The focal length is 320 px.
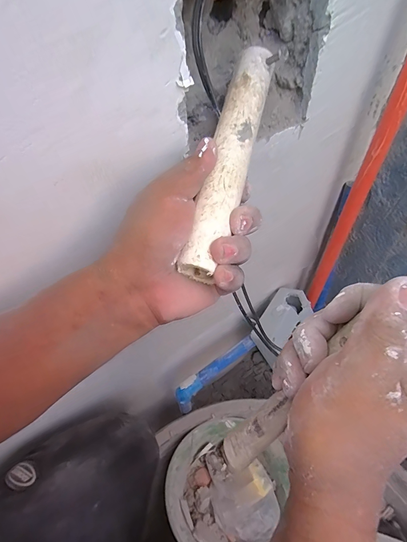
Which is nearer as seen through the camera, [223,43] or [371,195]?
[223,43]

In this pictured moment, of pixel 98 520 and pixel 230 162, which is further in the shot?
pixel 98 520

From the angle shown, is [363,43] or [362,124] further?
[362,124]

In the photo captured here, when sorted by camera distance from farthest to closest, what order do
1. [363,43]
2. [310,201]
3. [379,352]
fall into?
1. [310,201]
2. [363,43]
3. [379,352]

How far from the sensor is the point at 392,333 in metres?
0.141

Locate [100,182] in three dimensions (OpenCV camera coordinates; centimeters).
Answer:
(-7.7, -6.6, 23.8)

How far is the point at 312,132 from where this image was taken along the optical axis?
34.2 cm

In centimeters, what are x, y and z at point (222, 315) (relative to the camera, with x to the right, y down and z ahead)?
(3.2, 7.4, 53.7)

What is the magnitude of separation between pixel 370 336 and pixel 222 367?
15.27 inches

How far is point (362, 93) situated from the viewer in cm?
34.6

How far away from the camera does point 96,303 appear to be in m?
0.196

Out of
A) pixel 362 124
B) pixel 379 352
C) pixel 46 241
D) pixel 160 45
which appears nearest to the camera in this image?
pixel 379 352

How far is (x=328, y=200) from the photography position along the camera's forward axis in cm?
46.1

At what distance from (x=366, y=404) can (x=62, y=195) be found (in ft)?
0.742

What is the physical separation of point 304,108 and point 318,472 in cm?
30.7

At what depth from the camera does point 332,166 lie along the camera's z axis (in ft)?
1.347

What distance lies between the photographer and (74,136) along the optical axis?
8.18 inches

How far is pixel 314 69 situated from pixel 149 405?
0.592 meters

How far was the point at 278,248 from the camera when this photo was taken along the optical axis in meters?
0.468

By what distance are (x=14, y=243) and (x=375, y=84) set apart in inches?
15.51

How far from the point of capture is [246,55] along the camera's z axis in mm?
261

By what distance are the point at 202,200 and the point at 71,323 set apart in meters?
0.116

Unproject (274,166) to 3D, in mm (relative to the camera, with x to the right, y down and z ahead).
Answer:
(77, -114, 346)
